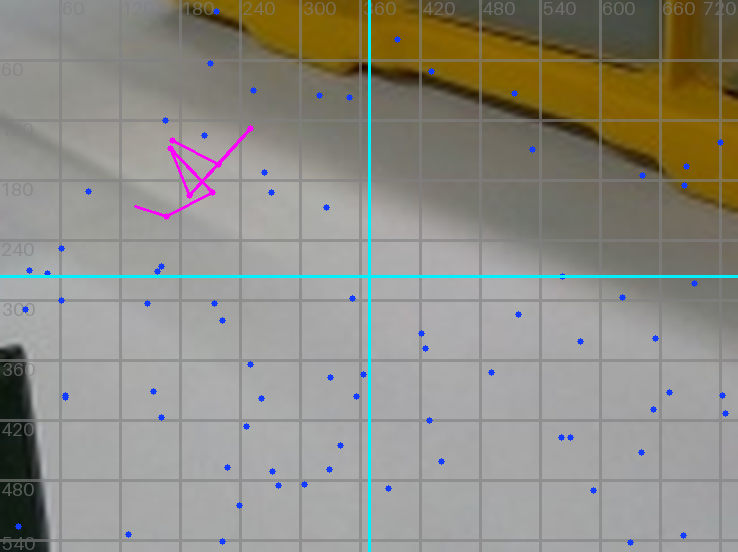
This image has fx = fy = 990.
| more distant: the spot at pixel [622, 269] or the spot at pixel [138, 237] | The spot at pixel [138, 237] |
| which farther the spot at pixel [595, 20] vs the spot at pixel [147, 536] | The spot at pixel [595, 20] |
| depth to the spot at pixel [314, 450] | 20.7 centimetres |
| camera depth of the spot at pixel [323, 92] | 34.7 centimetres |
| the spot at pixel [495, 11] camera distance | 30.5 centimetres |
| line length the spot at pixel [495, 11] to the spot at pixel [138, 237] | 12.8 centimetres |
